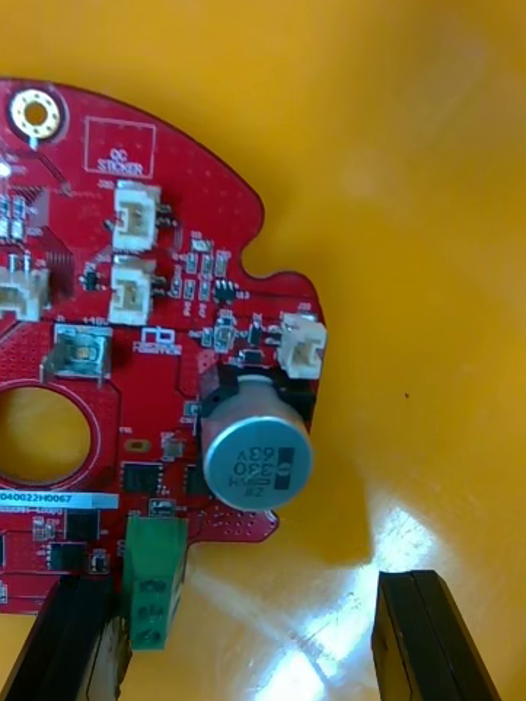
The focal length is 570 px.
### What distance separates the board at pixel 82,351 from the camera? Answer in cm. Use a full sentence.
The estimated depth of the board at pixel 82,351 from the camera is 9 centimeters.

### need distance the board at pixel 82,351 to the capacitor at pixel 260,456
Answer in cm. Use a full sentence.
distance from the board at pixel 82,351 to the capacitor at pixel 260,456 is roughly 3 centimeters

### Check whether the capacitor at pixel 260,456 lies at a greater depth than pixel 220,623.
no

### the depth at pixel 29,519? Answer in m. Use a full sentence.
The z-distance from the camera to pixel 29,519 is 0.10 meters.

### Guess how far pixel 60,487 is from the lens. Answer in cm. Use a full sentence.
From the viewpoint of this photo, pixel 60,487 is 10 centimeters away.

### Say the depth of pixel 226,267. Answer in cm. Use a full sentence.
Relative to the camera, pixel 226,267 sits at a depth of 9 centimeters.

